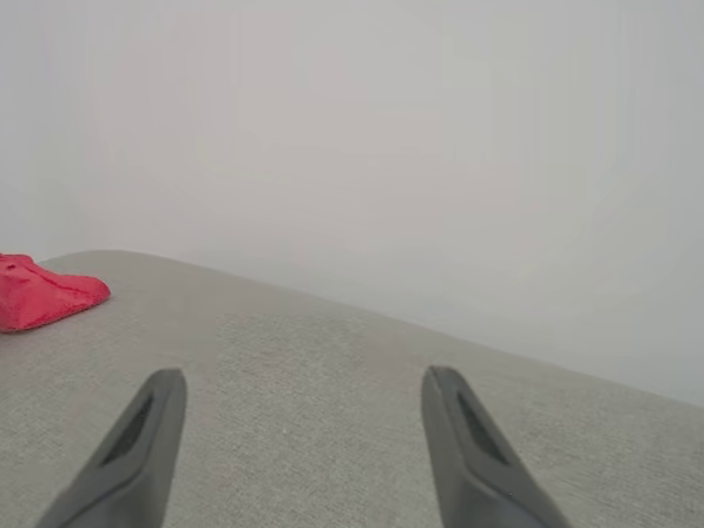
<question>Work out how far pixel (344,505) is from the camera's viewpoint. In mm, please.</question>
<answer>282 millimetres</answer>
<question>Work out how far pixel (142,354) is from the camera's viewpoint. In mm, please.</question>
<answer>411 millimetres</answer>
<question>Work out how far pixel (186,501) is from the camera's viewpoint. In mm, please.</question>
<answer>281 millimetres</answer>
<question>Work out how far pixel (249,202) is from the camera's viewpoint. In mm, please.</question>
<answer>729 millimetres</answer>
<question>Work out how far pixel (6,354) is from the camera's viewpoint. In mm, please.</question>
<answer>415 millimetres</answer>
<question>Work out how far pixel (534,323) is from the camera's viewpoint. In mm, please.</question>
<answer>605 millimetres</answer>
